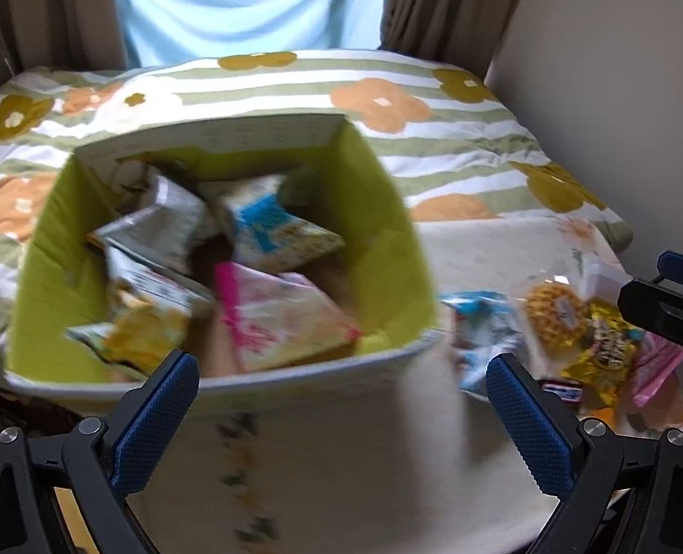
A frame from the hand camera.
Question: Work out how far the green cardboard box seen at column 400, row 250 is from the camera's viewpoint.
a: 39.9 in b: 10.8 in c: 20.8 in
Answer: b

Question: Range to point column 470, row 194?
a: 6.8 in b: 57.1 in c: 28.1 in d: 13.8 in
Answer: c

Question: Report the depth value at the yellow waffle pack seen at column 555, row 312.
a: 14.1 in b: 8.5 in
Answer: a

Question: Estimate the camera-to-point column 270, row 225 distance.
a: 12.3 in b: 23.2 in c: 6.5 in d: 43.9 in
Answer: a

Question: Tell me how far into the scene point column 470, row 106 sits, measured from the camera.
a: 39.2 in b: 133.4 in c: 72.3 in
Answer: a

